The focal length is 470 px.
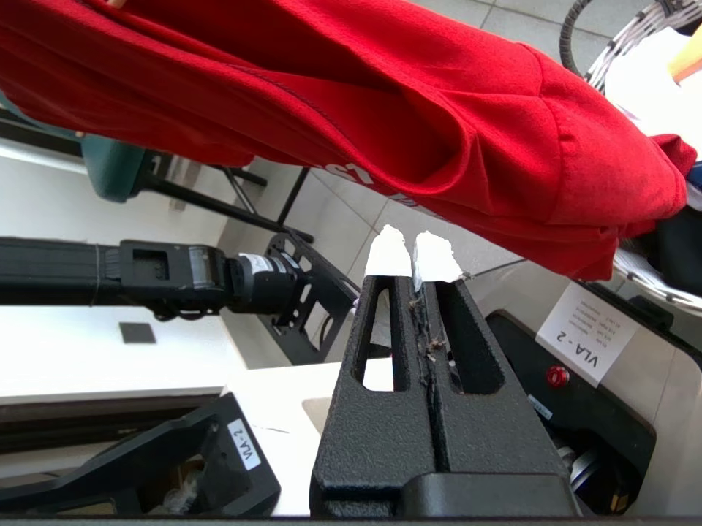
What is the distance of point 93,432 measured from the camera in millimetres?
1168

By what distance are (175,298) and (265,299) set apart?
0.416 feet

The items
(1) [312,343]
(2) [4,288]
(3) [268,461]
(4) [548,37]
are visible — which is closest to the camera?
(3) [268,461]

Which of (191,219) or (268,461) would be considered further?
(191,219)

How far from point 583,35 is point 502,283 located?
1.746 ft

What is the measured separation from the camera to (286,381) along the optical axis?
385mm

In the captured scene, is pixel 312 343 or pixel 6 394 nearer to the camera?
pixel 312 343

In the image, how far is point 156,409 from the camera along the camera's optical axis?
4.074 feet

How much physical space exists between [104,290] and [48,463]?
896 millimetres

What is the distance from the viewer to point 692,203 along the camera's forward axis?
456mm

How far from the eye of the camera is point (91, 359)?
4.020ft

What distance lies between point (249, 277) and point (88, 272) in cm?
19.2

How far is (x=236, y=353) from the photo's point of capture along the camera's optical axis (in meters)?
1.539

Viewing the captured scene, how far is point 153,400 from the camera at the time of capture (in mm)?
1236

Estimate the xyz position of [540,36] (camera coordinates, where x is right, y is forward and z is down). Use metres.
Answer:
(0.385, 0.942, -0.459)

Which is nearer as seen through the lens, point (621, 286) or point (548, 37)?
point (621, 286)

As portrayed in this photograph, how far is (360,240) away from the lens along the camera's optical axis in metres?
1.313

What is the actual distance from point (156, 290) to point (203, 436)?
25.6 centimetres

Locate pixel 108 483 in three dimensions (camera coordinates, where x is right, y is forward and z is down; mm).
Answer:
(-173, 341, 158)

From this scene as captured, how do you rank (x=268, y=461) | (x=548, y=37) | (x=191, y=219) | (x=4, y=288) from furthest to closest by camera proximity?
(x=191, y=219), (x=548, y=37), (x=4, y=288), (x=268, y=461)

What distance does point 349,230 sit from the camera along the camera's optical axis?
4.437 feet

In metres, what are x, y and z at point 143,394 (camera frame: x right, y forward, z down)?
(-0.530, 1.225, 0.337)

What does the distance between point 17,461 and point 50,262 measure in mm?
898
